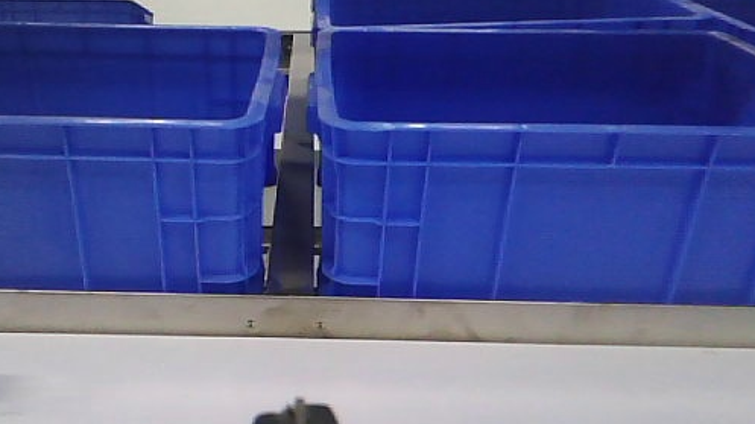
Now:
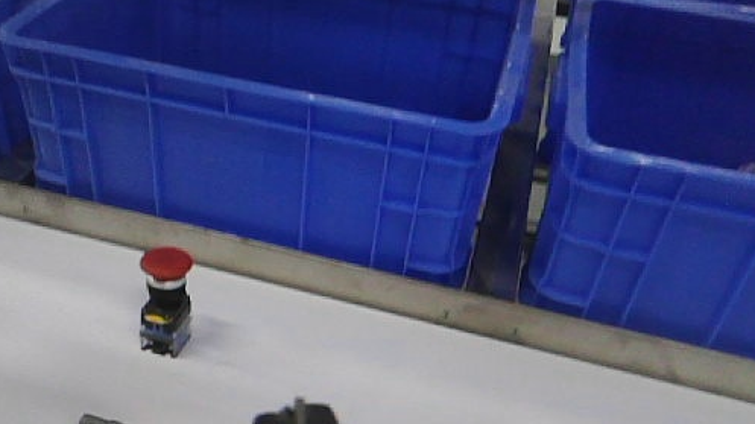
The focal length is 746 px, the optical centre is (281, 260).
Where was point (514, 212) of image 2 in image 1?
[302, 227]
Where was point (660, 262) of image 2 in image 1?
[429, 223]
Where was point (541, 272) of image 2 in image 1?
[331, 262]
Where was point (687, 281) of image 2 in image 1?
[458, 238]
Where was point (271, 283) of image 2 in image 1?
[61, 334]
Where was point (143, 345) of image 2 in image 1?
out of view
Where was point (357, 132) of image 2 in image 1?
[118, 147]
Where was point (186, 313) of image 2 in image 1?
out of view
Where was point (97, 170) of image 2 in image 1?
out of view
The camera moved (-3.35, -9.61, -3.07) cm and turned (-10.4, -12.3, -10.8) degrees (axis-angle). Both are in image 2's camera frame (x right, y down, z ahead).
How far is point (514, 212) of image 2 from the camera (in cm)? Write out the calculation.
In image 1: (302, 227)
Lens distortion: small
Without the rotation = (302, 227) rotated by (10.4, 12.3, 10.8) degrees = (487, 106)
Shift in y = 106 - 212 = -106 px
Pixels from centre = 106 - 260 = -154 px
Depth = (focal length * move down - pixels from centre * move ahead) / shift = (746 * (-9.61) - (-154) * (-3.07)) / (-106) = (-7169.06 - 472.78) / (-106) = -7641.84 / (-106) = 72.1 cm
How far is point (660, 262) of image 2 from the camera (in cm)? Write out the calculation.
In image 1: (429, 223)
Lens distortion: small
Without the rotation = (429, 223) rotated by (10.4, 12.3, 10.8) degrees = (629, 125)
Shift in y = 125 - 262 = -137 px
Pixels from centre = 125 - 260 = -135 px
Depth = (focal length * move down - pixels from centre * move ahead) / shift = (746 * (-9.61) - (-135) * (-3.07)) / (-137) = (-7169.06 - 414.45) / (-137) = -7583.51 / (-137) = 55.4 cm
